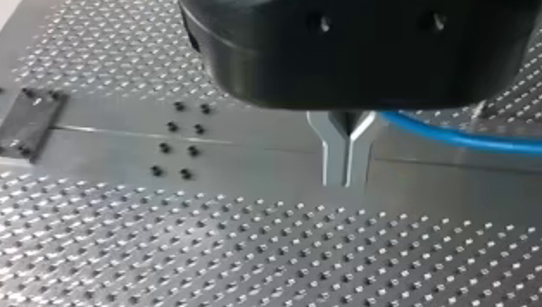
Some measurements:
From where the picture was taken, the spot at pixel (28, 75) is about sixty-four centimetres away.
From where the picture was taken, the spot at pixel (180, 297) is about forty-six centimetres away.
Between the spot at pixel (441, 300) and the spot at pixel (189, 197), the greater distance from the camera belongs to the spot at pixel (189, 197).
